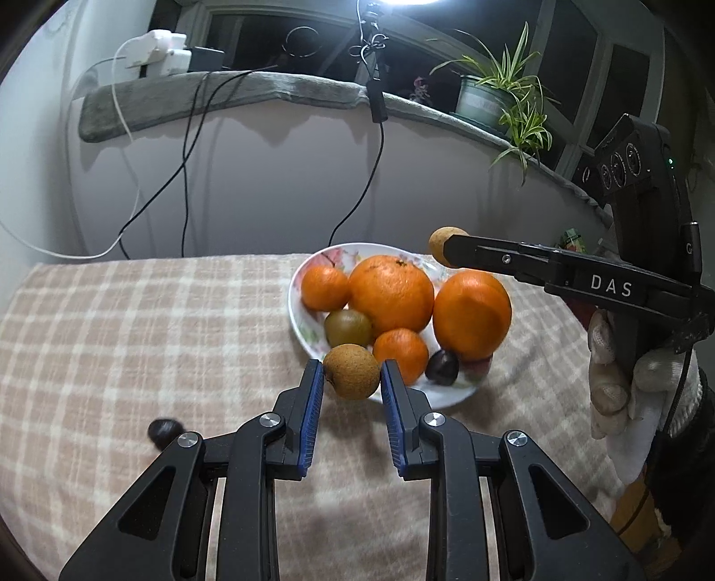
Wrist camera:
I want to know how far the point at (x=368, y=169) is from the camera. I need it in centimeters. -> 40.5 cm
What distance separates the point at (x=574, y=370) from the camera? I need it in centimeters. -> 25.8 cm
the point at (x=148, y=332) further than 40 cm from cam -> no
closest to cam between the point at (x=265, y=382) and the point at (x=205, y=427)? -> the point at (x=205, y=427)
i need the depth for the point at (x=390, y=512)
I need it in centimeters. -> 12.7 cm
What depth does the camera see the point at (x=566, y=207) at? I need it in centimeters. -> 59.2 cm
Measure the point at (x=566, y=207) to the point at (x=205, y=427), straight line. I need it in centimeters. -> 91.3 cm
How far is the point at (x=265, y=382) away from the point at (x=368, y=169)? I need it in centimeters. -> 35.7 cm
